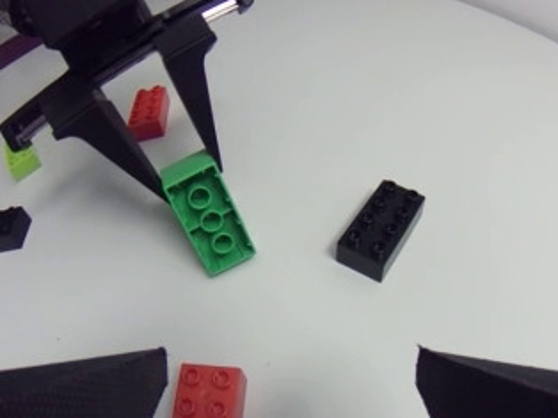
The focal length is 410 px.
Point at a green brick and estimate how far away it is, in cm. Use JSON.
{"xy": [196, 192], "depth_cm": 22.0}
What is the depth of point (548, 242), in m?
0.246
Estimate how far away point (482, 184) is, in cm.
28.2
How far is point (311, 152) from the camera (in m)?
0.312
